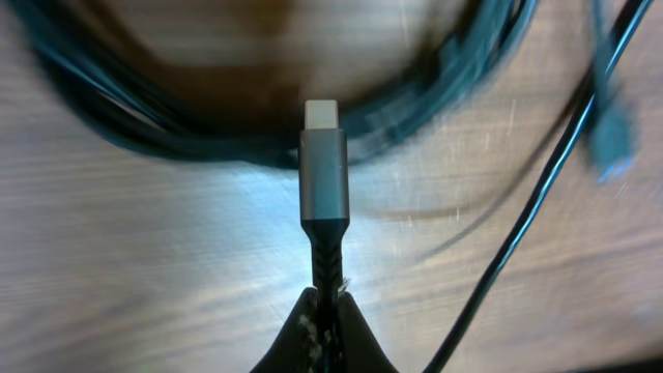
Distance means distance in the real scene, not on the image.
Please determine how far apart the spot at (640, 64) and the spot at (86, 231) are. 8.2 inches
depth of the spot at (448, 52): 4.0 inches
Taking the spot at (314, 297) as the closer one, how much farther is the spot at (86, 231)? 1.7 inches
